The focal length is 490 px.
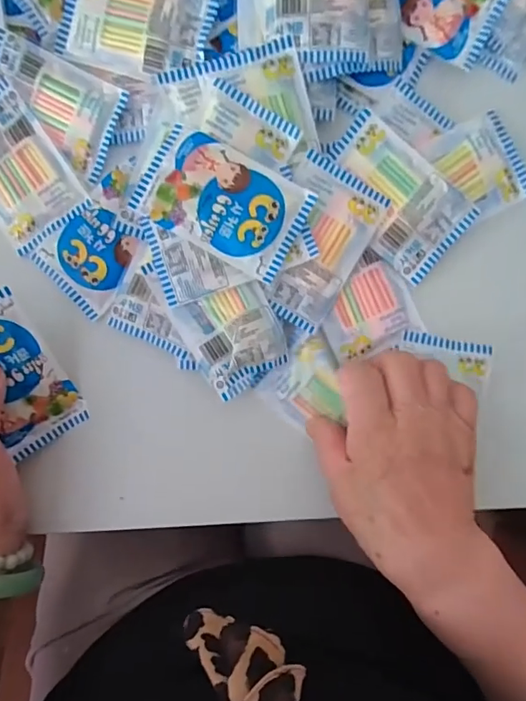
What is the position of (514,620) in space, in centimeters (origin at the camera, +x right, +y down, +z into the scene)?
(14.3, 15.3, 26.1)

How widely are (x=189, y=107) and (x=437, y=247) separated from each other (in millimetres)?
186

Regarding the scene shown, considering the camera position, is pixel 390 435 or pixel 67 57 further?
pixel 67 57

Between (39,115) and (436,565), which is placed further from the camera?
(39,115)

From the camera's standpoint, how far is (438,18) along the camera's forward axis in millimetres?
347

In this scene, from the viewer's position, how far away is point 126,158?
358 mm

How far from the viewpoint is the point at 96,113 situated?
35.5 centimetres

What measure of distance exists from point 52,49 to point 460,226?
30.3 cm

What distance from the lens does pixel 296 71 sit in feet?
1.109

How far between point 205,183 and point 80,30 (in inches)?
5.71

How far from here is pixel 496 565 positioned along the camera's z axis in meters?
0.272

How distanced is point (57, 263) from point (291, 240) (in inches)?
6.41

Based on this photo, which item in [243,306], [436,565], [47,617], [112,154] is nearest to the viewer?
[436,565]

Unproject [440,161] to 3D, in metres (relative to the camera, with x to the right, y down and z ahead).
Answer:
(0.120, -0.126, 0.346)

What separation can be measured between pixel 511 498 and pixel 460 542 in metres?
0.489

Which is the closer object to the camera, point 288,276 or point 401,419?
point 401,419

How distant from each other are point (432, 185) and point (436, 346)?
10.6 cm

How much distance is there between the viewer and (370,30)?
0.339 metres

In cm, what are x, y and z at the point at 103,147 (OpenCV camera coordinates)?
(-11.0, -13.8, 35.8)

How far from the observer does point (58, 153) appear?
35.8cm

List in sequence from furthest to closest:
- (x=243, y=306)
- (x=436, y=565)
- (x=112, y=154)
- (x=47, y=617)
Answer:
(x=47, y=617)
(x=112, y=154)
(x=243, y=306)
(x=436, y=565)

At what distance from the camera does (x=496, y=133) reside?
34.9cm

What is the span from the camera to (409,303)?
345mm
